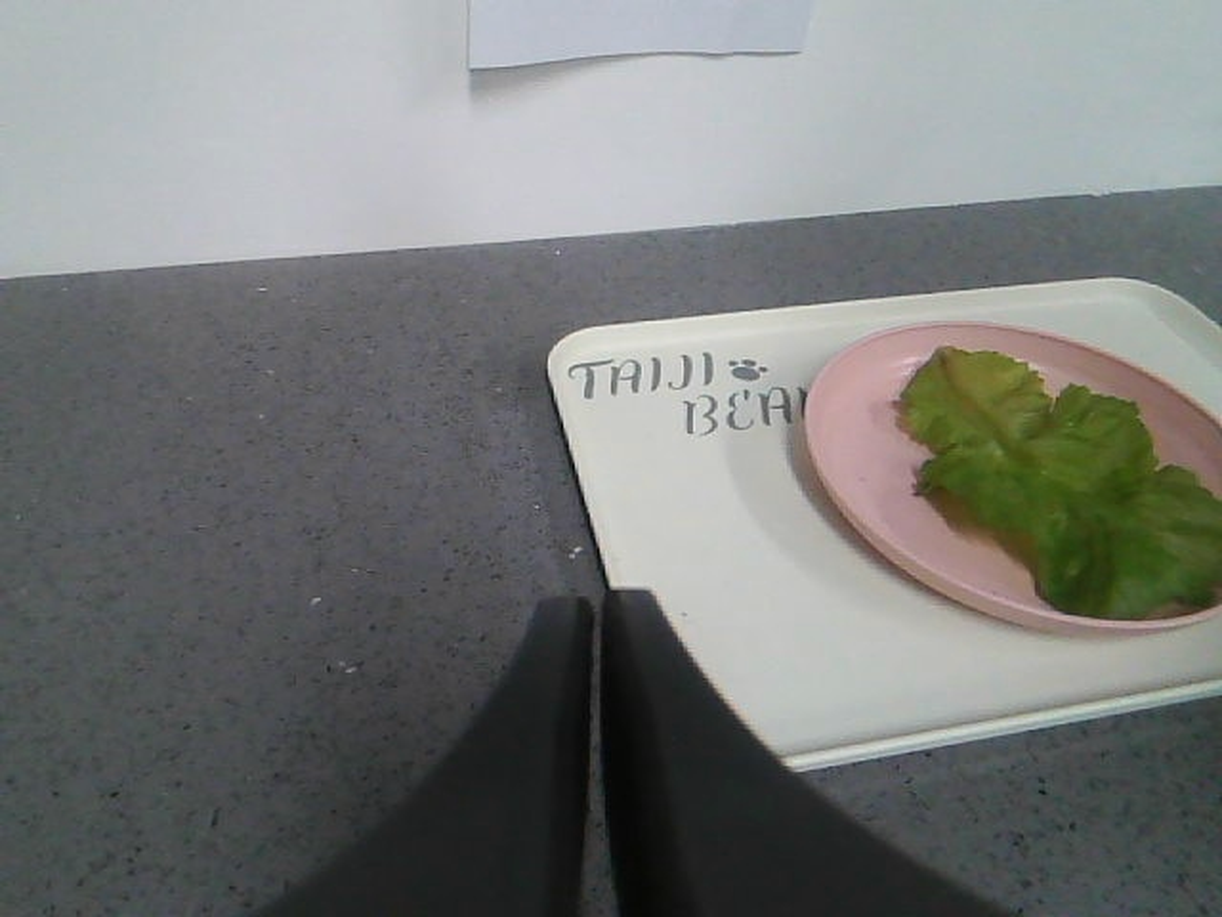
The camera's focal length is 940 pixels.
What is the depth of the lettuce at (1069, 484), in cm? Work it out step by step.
Real span ≈ 17.0 cm
Endpoints: (926, 363), (1210, 604)
Apparent span = √((1210 - 926)² + (604 - 363)²) = 372 px
Distance from the camera = focal length × real span / apparent span = 940 × 17.0 / 372 = 43.0 cm
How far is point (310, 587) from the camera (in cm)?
38.5
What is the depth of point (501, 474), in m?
0.440
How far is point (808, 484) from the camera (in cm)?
44.1
